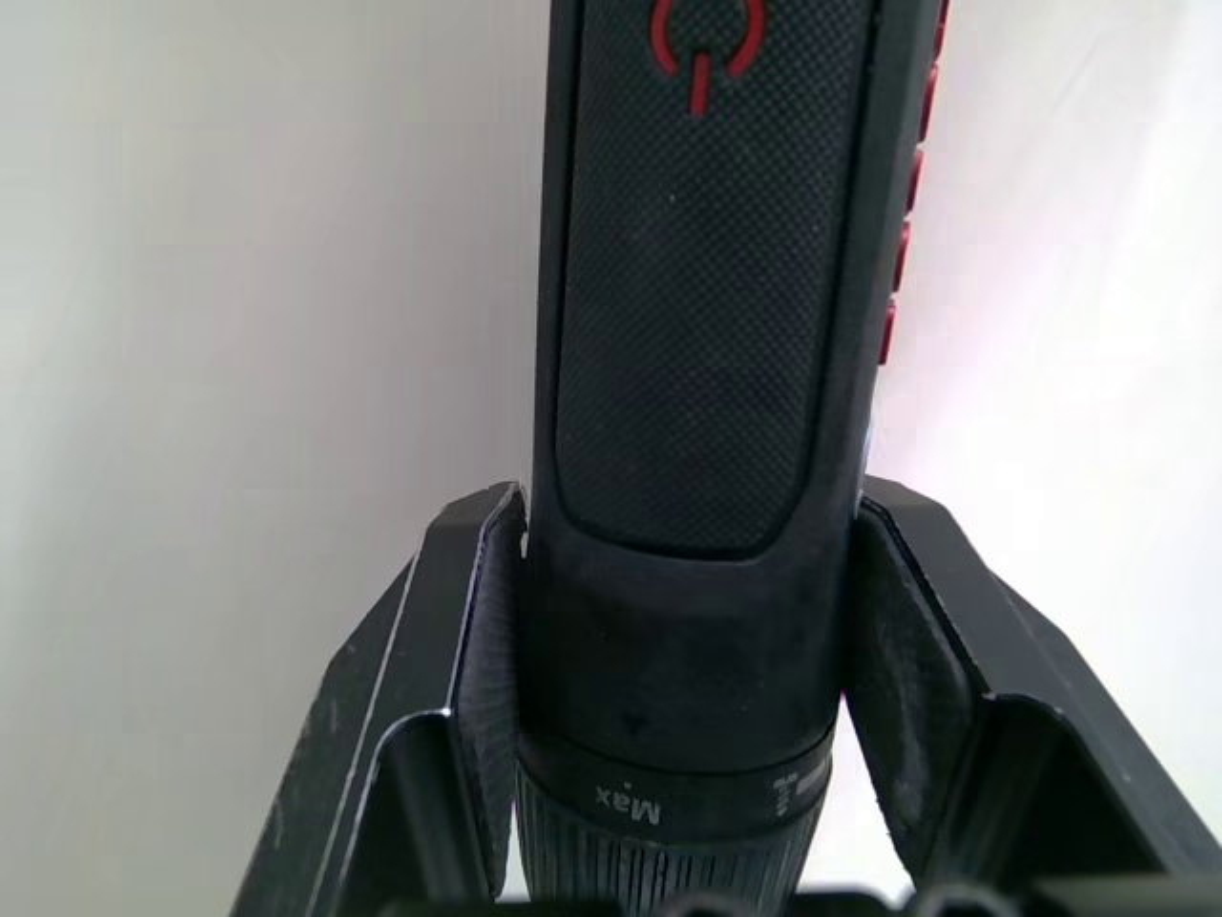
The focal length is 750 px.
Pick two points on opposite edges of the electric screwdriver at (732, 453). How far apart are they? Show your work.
Physical size: about 3.2 cm
Edge pixels: (535, 443), (861, 460)
Size in pixels = sqrt((861 - 535)^2 + (460 - 443)^2) = 326 px
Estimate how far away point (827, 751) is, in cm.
8.3
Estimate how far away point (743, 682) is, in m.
0.073
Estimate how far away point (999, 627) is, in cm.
6.2
